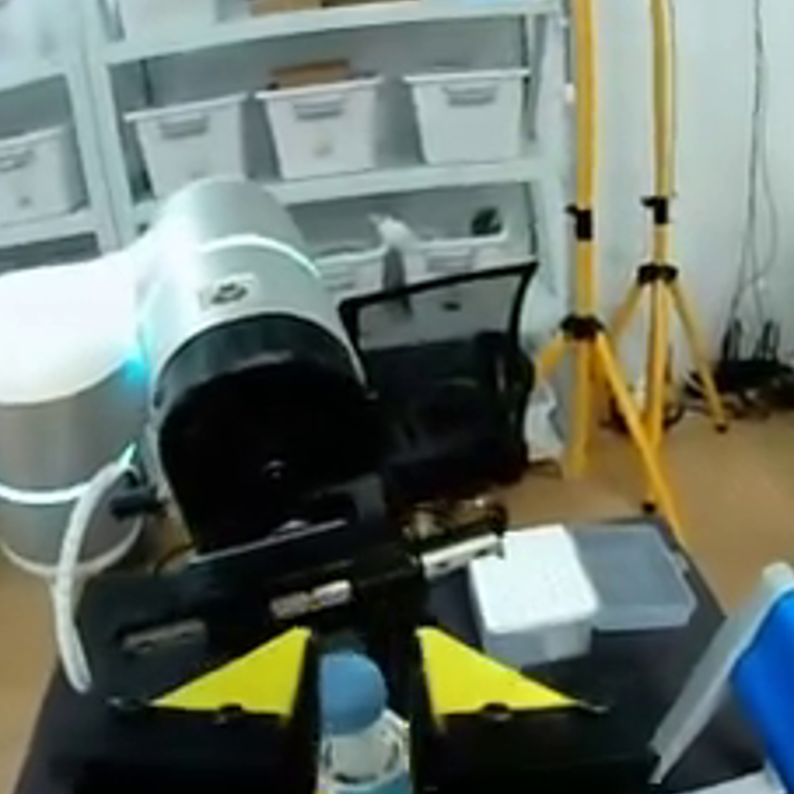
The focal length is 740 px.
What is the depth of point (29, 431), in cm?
34.1
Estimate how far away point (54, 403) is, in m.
0.338
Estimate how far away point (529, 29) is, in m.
1.820
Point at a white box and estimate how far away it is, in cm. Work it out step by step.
Pixel: (327, 120)
Edge pixels: (273, 137), (376, 122)
Size in pixels = √((376 − 273)² + (137 − 122)²) = 104 px
Actual size ≈ 25.3 cm
Depth = focal length × actual size ÷ size in pixels = 740 × 25.3 ÷ 104 = 180.0 cm
